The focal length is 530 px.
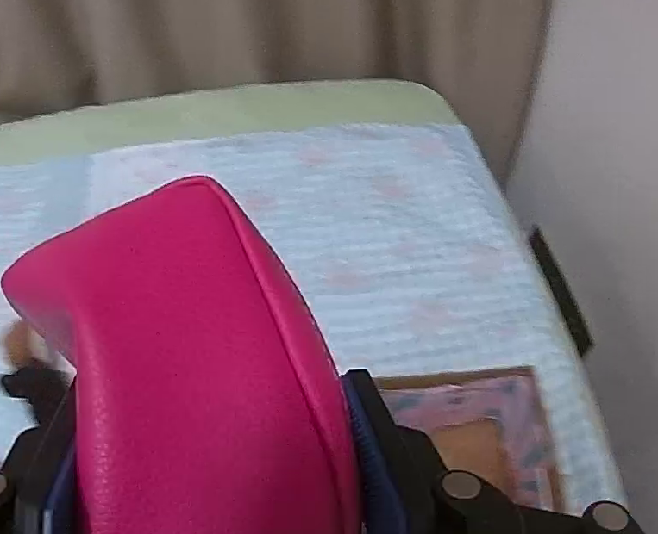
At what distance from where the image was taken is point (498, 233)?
585mm

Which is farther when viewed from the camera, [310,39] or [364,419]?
[310,39]

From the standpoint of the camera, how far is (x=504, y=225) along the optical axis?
59.4 centimetres

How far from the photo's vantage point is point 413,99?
0.761 metres

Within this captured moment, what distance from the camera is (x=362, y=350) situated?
488 mm

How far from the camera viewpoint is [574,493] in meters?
0.396

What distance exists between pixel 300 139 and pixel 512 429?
17.41 inches

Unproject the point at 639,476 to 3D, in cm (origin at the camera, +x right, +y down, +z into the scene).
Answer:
(42.5, 27.2, 57.8)

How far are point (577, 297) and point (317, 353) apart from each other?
0.743 m

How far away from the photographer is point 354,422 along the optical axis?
0.093m

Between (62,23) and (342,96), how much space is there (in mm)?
454

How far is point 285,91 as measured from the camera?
2.489ft

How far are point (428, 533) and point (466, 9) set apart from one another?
30.87 inches

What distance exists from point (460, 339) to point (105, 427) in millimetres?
453

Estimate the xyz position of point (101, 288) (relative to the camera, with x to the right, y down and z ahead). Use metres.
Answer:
(-0.043, 0.004, 0.095)

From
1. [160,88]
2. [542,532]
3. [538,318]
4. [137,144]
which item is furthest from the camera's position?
[160,88]

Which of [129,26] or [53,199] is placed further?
[129,26]

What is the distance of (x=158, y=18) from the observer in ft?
2.343

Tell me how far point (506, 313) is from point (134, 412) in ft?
1.598

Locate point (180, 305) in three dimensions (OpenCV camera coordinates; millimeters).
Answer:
(-26, 7, 92)

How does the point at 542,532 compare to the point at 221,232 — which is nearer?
the point at 542,532

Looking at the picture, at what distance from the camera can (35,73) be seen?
0.704 meters

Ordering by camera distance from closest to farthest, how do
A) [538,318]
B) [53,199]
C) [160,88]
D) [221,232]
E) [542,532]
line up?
[542,532] → [221,232] → [538,318] → [53,199] → [160,88]
